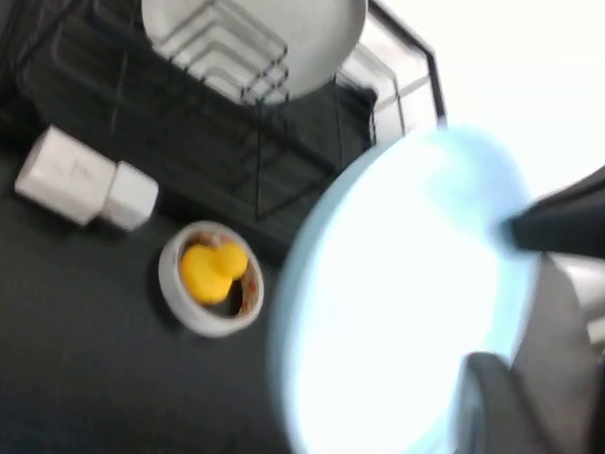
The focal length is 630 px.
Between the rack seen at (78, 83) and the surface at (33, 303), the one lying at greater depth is the rack seen at (78, 83).
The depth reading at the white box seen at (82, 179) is 454 mm.
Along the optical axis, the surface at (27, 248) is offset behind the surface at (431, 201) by 91 mm.
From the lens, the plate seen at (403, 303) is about 339 mm away.
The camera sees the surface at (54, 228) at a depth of 449 mm.
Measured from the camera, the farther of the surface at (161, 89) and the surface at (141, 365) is the surface at (161, 89).
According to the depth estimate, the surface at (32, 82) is 462 mm from the camera.
